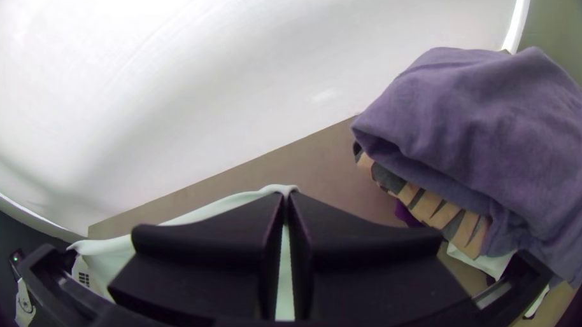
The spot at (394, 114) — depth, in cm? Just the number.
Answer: 12.4
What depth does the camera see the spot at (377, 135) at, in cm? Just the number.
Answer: 13.1
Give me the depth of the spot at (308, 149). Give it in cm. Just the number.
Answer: 27.5
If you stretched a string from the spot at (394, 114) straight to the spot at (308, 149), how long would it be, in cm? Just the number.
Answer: 15.7
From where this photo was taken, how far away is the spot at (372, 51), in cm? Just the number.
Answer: 27.0
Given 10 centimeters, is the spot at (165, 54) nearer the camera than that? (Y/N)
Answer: N.
